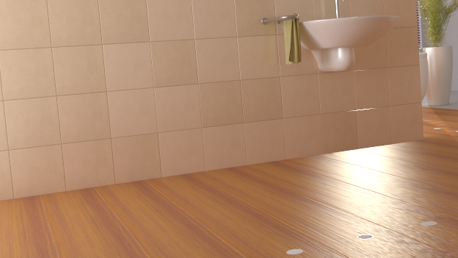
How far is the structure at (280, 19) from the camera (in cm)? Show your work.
Edges: (261, 22), (299, 17)
True span ≈ 23.2 cm
Span in the image = √((299 − 261)² + (22 − 17)²) = 38 px
Focal length ≈ 650 px
Distance from the camera = focal length × true span ÷ span in the image = 650 × 23.2 ÷ 38 = 396.8 cm
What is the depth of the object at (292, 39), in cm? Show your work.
Edges: (294, 15), (297, 62)
True span ≈ 29.4 cm
Span in the image = √((297 − 294)² + (62 − 15)²) = 47 px
Distance from the camera = focal length × true span ÷ span in the image = 650 × 29.4 ÷ 47 = 406.6 cm
